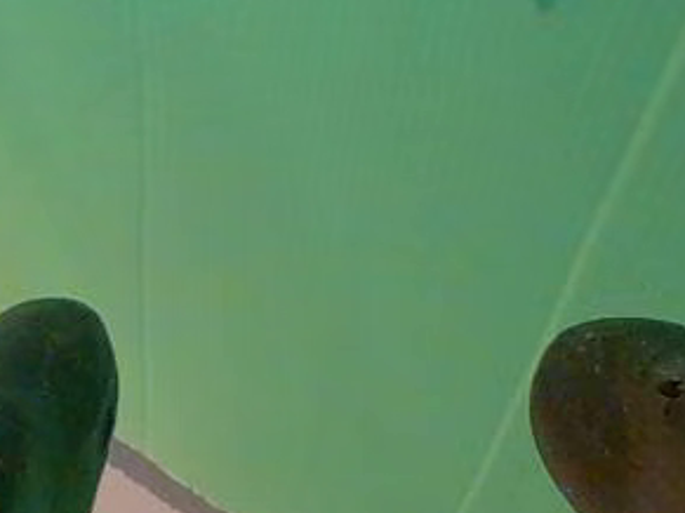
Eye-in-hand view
what is distance of the spot at pixel [276, 358] to the camera
Use a full sentence. Answer: The spot at pixel [276, 358] appears at a camera distance of 282 millimetres.
Which sits further from the lens, the spot at pixel [109, 420] or the spot at pixel [3, 31]? Use a full sentence. Answer: Of the spot at pixel [3, 31] and the spot at pixel [109, 420], the more remote from the camera is the spot at pixel [3, 31].
Find the real distance, not the image one, between the spot at pixel [3, 31] and the spot at pixel [276, 358]. Use a full sentence. Answer: From the spot at pixel [3, 31] to the spot at pixel [276, 358] it is 124 millimetres.
Of the two, the spot at pixel [111, 257] and the spot at pixel [483, 172], which one is farther back? Use a full sentence. Answer: Out of the spot at pixel [111, 257] and the spot at pixel [483, 172], the one further from the camera is the spot at pixel [111, 257].
How much distance separates the camera from the spot at pixel [15, 252]? Use a full sentence. Answer: The z-distance from the camera to the spot at pixel [15, 252] is 337 millimetres.
